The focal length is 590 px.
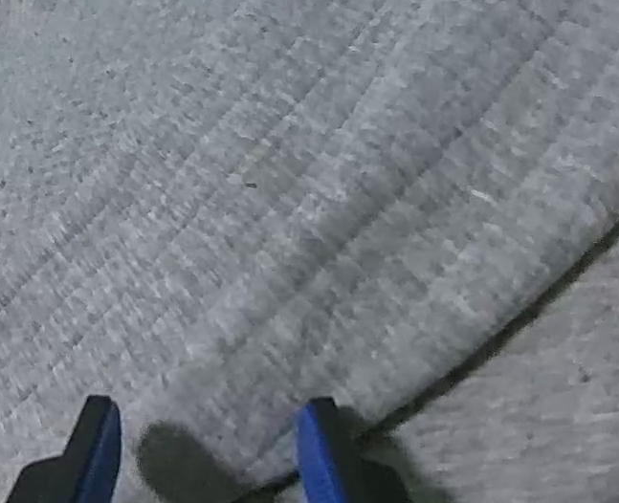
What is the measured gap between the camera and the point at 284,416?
13.1cm

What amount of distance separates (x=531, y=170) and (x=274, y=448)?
0.088 meters

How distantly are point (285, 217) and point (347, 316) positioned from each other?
0.035m

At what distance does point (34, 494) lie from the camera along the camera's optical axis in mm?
80

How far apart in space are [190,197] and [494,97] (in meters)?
0.098

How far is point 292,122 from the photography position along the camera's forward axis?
0.589ft

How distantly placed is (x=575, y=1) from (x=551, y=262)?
0.084 m

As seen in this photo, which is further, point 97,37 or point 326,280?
point 97,37

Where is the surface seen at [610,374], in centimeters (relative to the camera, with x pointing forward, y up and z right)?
(11.5, -2.5, 6.6)

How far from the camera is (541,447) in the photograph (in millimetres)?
113

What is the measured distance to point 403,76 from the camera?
0.163 meters

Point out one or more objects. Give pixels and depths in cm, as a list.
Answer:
- sweater (307, 144): 17.3 cm

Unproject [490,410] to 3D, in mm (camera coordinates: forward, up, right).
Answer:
(122, -34, 40)

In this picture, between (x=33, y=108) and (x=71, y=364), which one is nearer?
(x=71, y=364)

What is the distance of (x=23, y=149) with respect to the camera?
26.4cm

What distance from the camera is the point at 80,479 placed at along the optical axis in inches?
3.33

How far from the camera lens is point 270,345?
0.448 feet

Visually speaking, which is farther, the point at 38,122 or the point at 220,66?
the point at 38,122
